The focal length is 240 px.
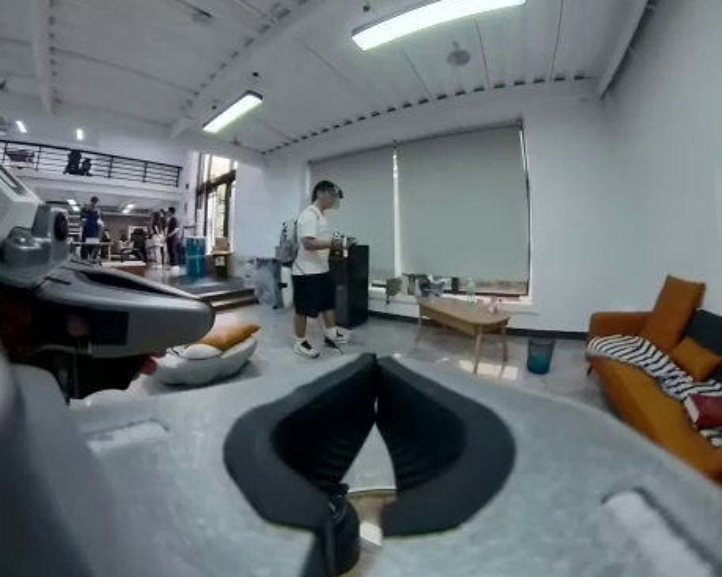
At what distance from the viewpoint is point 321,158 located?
3700 mm

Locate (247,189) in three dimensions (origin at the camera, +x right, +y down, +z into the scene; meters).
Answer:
(-2.489, -2.055, 4.615)

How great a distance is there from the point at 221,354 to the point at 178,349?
34.4 centimetres

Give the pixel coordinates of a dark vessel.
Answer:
(334,541)

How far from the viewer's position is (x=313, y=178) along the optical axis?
154.01 inches

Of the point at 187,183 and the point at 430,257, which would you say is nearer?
the point at 430,257

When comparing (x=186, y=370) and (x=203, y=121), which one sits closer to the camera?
(x=186, y=370)

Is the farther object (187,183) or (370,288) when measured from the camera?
(187,183)

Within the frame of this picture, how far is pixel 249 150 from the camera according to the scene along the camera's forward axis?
382.8 cm

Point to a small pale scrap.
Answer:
[368, 532]

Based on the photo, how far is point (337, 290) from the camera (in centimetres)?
304.7

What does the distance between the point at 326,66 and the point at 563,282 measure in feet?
11.226

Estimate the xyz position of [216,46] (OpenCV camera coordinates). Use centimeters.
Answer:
(-138.9, -210.4, 130.1)

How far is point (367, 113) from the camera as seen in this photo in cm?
275.0

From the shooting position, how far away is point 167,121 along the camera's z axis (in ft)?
8.111

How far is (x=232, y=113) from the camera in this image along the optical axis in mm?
2040

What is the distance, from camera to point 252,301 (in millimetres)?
4098

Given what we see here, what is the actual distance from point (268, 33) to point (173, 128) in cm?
237.3

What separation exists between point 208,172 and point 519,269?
6.643 m
